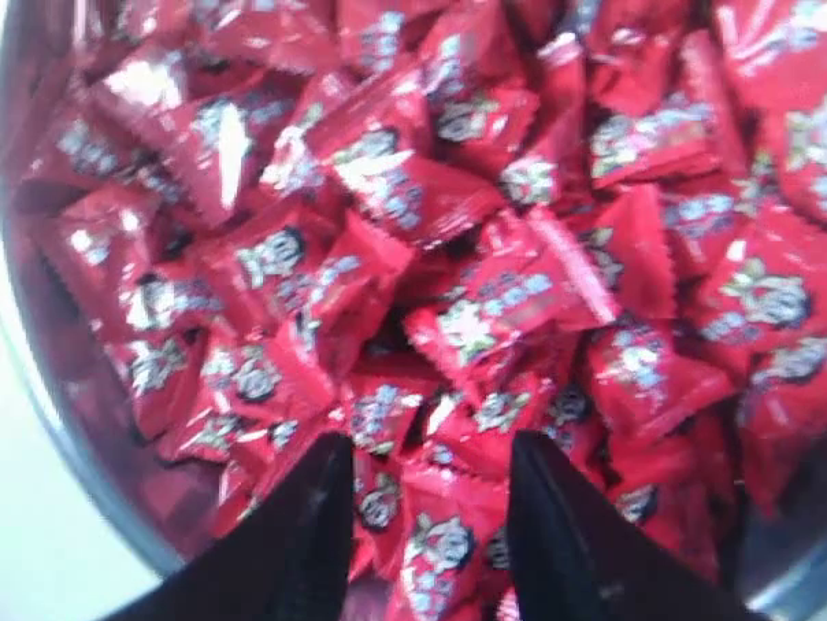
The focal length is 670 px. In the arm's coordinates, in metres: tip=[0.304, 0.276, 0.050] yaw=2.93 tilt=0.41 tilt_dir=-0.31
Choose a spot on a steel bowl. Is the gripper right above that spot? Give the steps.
Steel bowl: at (792, 561)
Spot straight below the gripper: (493, 398)
Error right in the image ≈ 0.062 m
Error up in the image ≈ -0.016 m
Image right, in the arm's axes = (cos(yaw), sin(yaw)) = (cos(2.93), sin(2.93)) = (-0.978, 0.210)
Image up, in the arm's axes = (-sin(yaw), cos(yaw)) = (-0.210, -0.978)
Move = error right * image right + error up * image up = 0.062 * (-0.978, 0.210) + (-0.016) * (-0.210, -0.978) = (-0.057, 0.029) m
Goal = tip + move = (0.304, 0.276) + (-0.057, 0.029) = (0.247, 0.305) m
Distance to move = sqrt((-0.057)^2 + 0.029^2) = 0.064 m
Lined up (within 0.02 m)? 0.064 >= 0.02, so no
